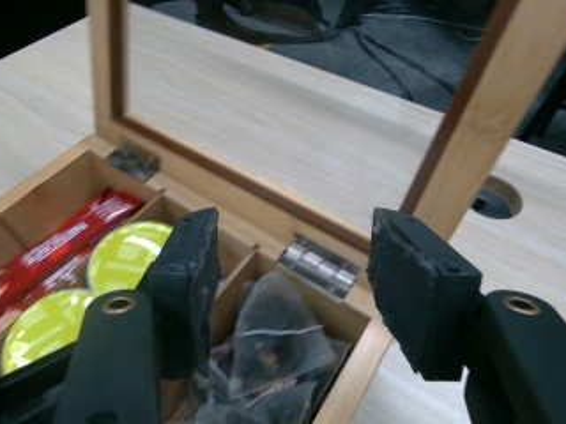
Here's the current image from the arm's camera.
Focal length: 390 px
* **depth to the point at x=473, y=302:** 7.1 centimetres
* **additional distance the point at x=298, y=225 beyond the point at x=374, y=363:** 3.1 centimetres
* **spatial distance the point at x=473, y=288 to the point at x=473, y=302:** 0.3 centimetres
